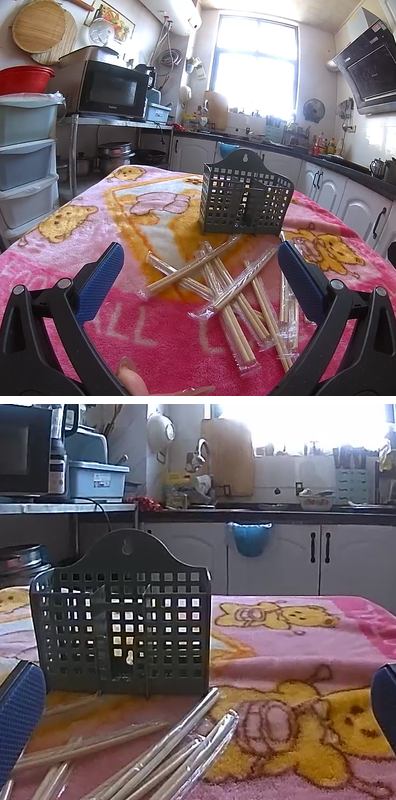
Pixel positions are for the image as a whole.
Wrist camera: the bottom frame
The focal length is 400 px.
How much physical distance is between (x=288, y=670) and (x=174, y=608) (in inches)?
6.06

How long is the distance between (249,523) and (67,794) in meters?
1.539

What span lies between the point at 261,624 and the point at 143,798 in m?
0.425

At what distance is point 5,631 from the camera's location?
1.920ft

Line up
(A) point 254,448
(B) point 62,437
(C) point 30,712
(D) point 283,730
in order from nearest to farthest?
(C) point 30,712 → (D) point 283,730 → (B) point 62,437 → (A) point 254,448

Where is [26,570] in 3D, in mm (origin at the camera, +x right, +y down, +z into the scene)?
(-542, -92, 1180)

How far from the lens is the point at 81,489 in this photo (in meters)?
1.506

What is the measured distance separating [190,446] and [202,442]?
0.331 metres

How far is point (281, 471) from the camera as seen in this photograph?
7.047 feet

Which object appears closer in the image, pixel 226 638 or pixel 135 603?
pixel 135 603

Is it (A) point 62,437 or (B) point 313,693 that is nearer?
(B) point 313,693

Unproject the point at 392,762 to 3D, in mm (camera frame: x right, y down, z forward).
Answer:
(144, 125, 259)

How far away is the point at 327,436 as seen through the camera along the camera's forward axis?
6.818ft

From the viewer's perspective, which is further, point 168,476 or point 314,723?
point 168,476

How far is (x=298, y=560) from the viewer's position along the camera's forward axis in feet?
5.439

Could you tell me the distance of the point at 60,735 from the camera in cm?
31.1

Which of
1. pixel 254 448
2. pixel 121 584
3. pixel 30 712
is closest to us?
pixel 30 712

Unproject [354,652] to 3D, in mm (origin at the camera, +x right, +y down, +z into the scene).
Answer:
(203, 69, 491)

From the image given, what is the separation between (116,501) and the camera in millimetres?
1770

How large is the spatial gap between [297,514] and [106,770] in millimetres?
1517

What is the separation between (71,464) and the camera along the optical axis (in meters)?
1.411

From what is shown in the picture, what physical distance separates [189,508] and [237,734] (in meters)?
1.640

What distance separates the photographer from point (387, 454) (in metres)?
1.815
